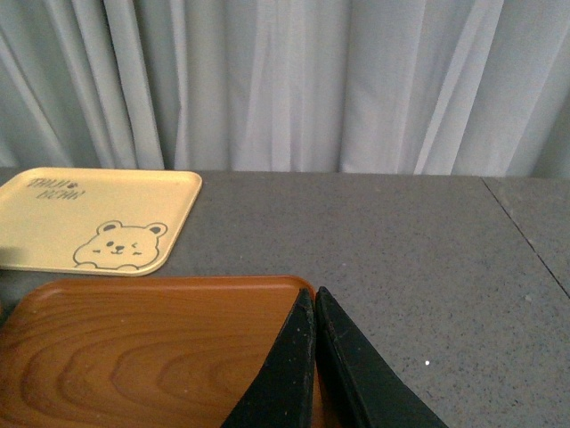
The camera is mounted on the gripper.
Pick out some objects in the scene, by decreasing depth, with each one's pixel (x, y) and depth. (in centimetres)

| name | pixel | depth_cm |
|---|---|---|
| white curtain | [482, 87] | 49.9 |
| yellow bear cutting board | [119, 222] | 49.2 |
| brown wooden tray | [115, 352] | 32.9 |

